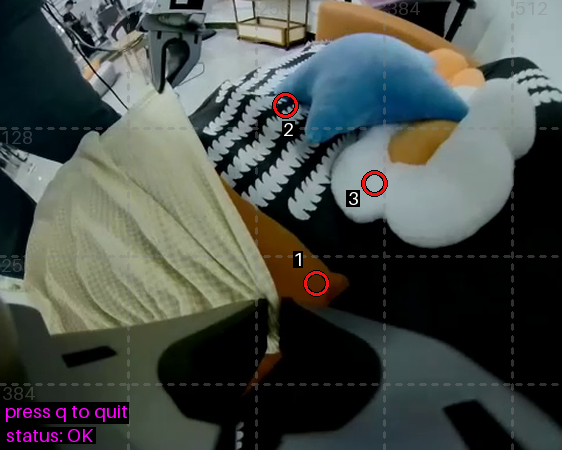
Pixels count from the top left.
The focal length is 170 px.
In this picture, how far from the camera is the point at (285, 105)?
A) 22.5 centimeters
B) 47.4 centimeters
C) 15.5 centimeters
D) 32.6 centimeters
D
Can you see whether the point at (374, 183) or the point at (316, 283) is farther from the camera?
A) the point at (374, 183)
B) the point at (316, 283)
A
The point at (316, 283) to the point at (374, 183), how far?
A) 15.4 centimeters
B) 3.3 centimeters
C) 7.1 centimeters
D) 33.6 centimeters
A
